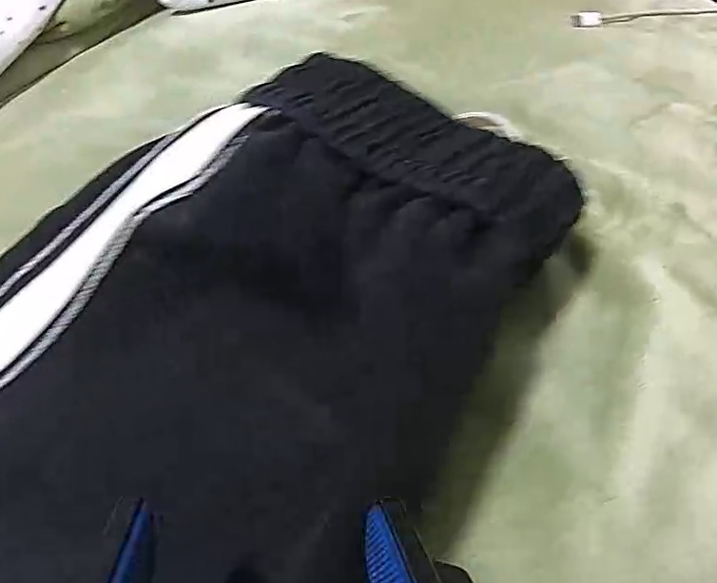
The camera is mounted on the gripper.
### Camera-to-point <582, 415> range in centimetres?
Around 17.8 centimeters

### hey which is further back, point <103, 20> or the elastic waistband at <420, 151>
Point <103, 20>

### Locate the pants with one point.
<251, 353>

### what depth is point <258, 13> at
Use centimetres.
Around 48.5 centimeters

